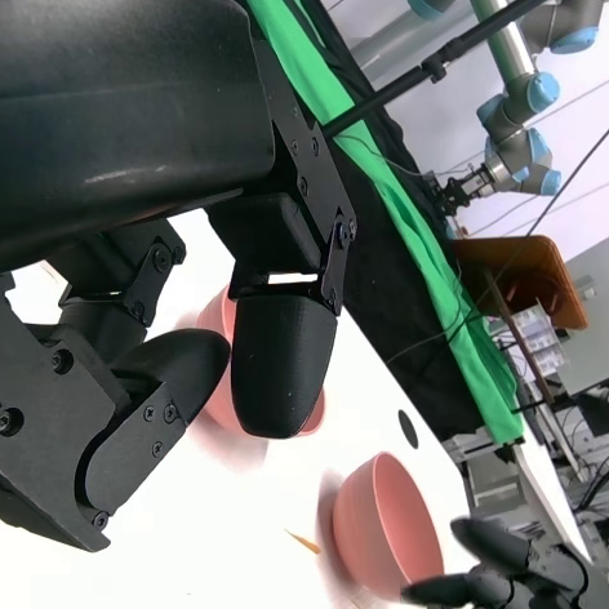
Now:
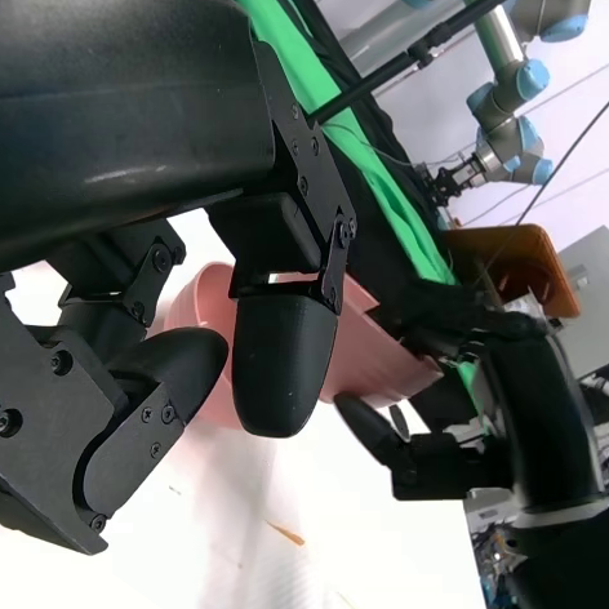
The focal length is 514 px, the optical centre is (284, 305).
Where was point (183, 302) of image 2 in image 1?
[211, 314]
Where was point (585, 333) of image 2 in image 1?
[591, 344]
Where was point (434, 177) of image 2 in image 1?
[442, 186]
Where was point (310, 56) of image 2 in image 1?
[322, 66]
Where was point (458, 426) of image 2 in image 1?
[464, 435]
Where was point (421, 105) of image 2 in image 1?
[430, 114]
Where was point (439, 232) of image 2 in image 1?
[447, 242]
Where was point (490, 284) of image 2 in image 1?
[499, 295]
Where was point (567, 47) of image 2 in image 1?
[576, 58]
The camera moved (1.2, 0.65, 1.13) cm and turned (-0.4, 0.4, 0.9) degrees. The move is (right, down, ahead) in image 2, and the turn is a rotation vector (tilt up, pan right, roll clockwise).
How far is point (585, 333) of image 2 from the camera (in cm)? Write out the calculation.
Match in image 1: (591, 344)
Lens distortion: small
Without the rotation = (591, 344) rotated by (0.4, -0.4, -0.9) degrees = (587, 335)
Shift in x = 587 - 585 = 2 px, too small to triangulate
Depth by eye ≈ 155.0 cm
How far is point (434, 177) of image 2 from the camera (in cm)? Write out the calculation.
Match in image 1: (442, 186)
Lens distortion: small
Without the rotation = (442, 186) rotated by (0.4, -0.4, -0.9) degrees = (436, 180)
Shift in y = 180 - 177 = 3 px, too small to triangulate
Depth by eye ≈ 151.5 cm
